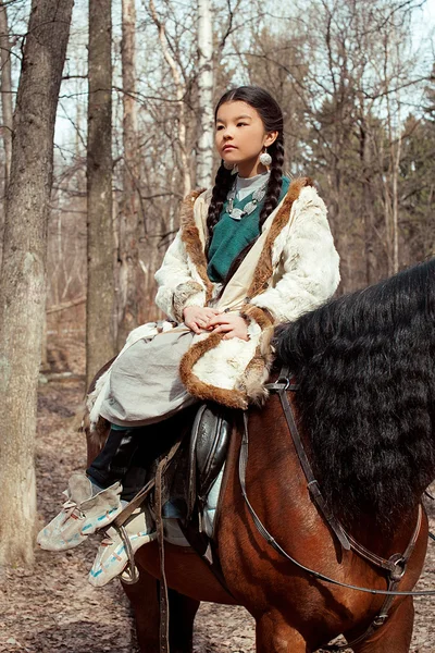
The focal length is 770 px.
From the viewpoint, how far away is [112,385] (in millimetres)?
3227

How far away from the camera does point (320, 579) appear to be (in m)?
2.60

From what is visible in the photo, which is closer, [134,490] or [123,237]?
[134,490]

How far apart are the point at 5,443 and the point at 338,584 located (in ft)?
13.5

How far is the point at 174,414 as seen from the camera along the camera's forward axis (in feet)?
9.89

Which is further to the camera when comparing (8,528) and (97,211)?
(97,211)

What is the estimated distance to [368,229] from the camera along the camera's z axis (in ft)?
67.7

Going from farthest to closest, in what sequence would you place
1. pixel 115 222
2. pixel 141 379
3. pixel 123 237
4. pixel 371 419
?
pixel 115 222 > pixel 123 237 > pixel 141 379 > pixel 371 419

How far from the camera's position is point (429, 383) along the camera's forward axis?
7.79 ft

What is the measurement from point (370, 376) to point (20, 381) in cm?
423

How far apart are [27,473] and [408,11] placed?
6.16 meters

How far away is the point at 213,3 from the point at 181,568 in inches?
690

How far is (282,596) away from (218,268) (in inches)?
52.2

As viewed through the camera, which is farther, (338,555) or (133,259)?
(133,259)

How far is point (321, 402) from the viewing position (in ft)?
8.71

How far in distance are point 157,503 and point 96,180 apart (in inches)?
321

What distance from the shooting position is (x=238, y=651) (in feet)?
15.5

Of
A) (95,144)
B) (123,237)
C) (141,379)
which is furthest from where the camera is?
(123,237)

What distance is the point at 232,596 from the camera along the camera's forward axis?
10.1 feet

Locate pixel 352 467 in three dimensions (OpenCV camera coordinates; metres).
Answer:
(0.45, 0.47, 2.57)

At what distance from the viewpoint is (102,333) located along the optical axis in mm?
11102

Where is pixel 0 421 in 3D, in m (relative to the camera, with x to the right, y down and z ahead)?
(-1.74, 0.76, 6.16)

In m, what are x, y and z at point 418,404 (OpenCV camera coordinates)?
(0.63, 0.24, 2.40)
